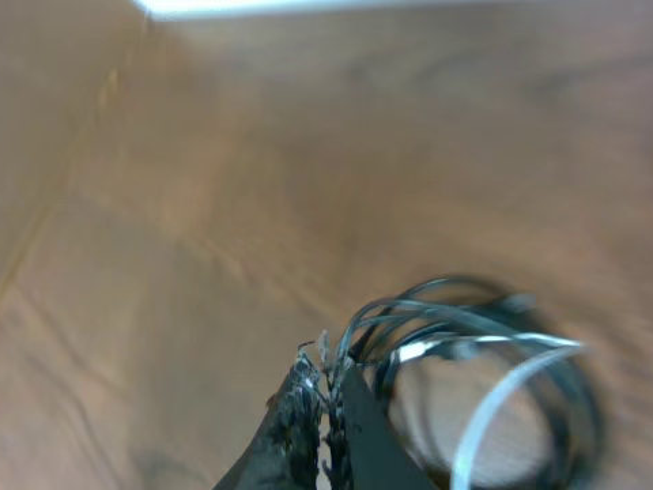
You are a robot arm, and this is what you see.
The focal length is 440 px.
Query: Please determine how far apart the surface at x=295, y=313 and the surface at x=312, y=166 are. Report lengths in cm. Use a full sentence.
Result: The surface at x=295, y=313 and the surface at x=312, y=166 sit about 16 cm from each other.
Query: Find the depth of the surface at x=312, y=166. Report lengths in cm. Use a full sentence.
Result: From the lens, the surface at x=312, y=166 is about 47 cm away.
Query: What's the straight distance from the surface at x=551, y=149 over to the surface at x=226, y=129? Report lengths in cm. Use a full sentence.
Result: The surface at x=551, y=149 and the surface at x=226, y=129 sit about 38 cm from each other.
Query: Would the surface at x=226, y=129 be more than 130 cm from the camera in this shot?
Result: nope
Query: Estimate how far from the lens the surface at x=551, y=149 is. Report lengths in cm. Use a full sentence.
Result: The estimated depth of the surface at x=551, y=149 from the camera is 35 cm.
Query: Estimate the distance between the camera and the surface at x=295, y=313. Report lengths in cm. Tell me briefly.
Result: The surface at x=295, y=313 sits 42 cm from the camera.
